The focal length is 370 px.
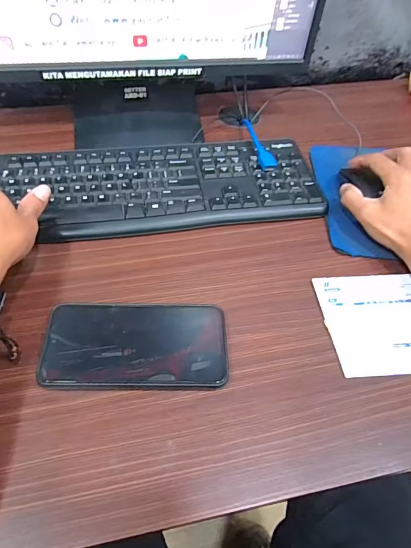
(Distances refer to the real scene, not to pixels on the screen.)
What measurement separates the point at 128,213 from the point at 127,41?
0.238m

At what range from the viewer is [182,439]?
0.292m

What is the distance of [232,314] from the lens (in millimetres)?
364

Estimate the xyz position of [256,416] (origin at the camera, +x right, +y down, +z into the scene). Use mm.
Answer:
(42, 117, 307)

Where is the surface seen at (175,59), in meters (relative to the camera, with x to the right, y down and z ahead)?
(-0.042, -0.293, 0.496)

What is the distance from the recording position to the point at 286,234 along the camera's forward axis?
0.430m

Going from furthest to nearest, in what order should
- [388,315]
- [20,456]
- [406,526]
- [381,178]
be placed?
[406,526]
[381,178]
[388,315]
[20,456]

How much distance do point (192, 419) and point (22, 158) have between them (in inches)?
15.33

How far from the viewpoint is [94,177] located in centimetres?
45.1

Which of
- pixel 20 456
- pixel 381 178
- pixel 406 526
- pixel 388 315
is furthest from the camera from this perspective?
pixel 406 526

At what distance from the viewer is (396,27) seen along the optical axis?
26.33 inches

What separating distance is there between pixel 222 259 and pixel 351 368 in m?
0.165

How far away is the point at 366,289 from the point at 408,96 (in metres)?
0.483

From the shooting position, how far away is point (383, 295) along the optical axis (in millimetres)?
390

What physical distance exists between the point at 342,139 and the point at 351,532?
54.8 centimetres

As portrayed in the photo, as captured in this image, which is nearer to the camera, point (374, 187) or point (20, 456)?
point (20, 456)

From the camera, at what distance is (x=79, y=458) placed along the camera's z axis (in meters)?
0.278

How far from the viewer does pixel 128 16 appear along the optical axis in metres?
0.447

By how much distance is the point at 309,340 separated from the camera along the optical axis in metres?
0.354

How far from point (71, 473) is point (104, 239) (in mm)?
234

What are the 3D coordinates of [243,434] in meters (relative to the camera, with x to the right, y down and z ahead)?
(0.030, 0.129, 0.298)

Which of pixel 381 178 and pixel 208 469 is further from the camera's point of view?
pixel 381 178

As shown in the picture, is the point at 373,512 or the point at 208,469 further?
the point at 373,512
